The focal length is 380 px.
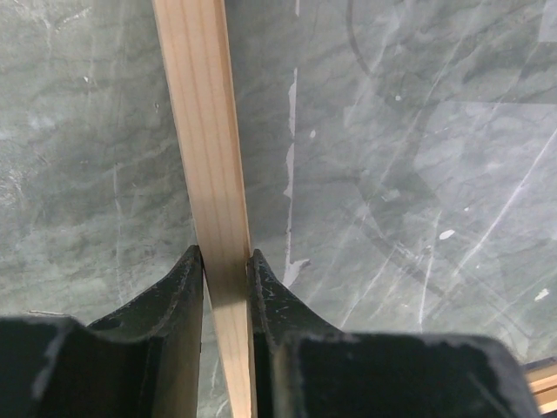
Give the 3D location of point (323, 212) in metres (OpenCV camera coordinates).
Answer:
(0.019, 0.001, 0.166)

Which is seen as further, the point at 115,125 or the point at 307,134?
the point at 307,134

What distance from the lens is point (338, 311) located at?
20.0cm

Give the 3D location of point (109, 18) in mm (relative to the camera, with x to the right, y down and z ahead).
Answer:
(-50, -56, 106)

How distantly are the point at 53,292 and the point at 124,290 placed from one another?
2.7 cm

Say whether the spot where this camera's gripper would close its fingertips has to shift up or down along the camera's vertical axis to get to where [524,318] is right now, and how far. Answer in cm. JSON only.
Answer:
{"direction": "down", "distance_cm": 5.3}

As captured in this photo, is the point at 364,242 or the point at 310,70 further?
the point at 364,242

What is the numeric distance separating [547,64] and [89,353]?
19.9 cm

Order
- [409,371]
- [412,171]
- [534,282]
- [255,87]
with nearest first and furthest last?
[409,371]
[255,87]
[412,171]
[534,282]

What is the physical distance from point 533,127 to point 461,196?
4.3 cm

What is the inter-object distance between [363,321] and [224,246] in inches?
4.61

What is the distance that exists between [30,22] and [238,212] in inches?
3.22

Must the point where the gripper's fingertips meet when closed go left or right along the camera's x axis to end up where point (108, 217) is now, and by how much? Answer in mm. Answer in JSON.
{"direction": "left", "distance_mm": 44}

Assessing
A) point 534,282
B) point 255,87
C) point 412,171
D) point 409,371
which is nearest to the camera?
point 409,371

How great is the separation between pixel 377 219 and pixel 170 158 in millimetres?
98

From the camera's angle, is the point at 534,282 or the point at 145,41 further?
the point at 534,282

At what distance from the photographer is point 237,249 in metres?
0.127

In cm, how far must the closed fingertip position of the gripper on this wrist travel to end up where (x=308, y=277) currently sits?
5.0

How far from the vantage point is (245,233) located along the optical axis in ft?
0.416

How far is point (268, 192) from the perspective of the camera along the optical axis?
15.2cm

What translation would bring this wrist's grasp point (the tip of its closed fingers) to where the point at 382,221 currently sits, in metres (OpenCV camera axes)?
(0.067, -0.013, 0.031)

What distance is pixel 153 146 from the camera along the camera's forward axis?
128 mm

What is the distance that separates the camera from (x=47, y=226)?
5.10 inches

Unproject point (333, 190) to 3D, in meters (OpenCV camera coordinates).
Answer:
(0.023, -0.008, 0.162)

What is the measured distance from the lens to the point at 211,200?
4.66 inches

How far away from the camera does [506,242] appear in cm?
21.5

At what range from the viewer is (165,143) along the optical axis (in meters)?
0.129
